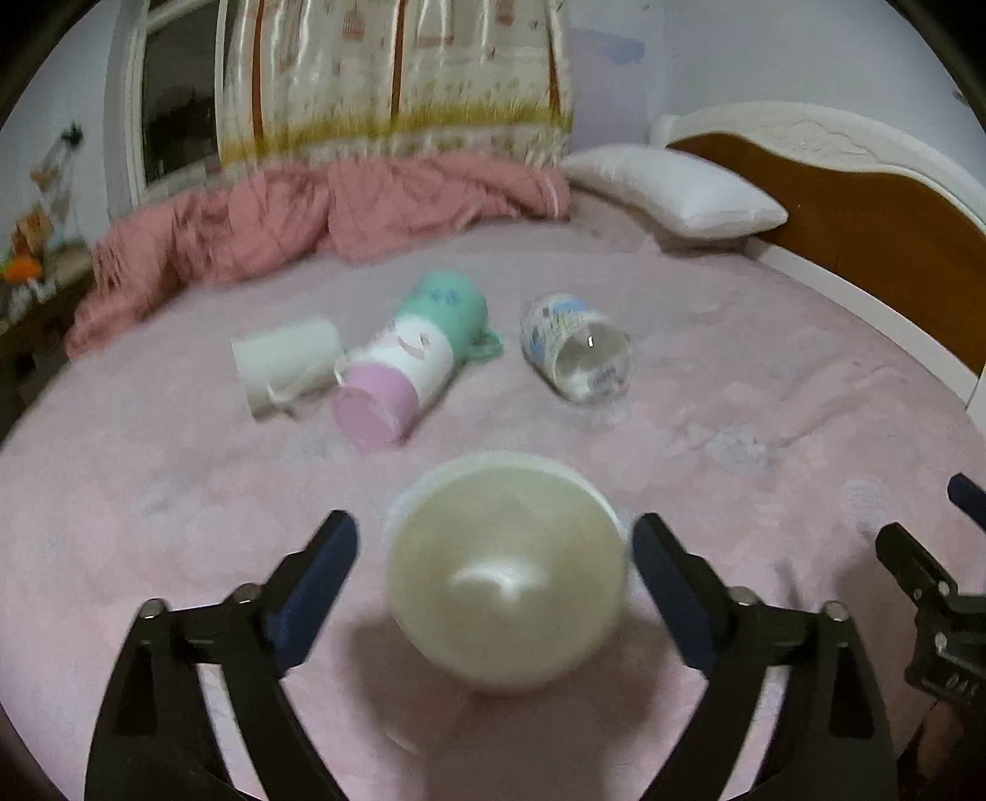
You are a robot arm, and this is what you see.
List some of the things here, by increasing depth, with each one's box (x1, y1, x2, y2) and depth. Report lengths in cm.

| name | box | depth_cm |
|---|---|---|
| green white pink cup | [332, 272, 502, 448] | 28.5 |
| white pillow | [560, 144, 788, 240] | 66.9 |
| pink blanket | [66, 152, 569, 357] | 86.5 |

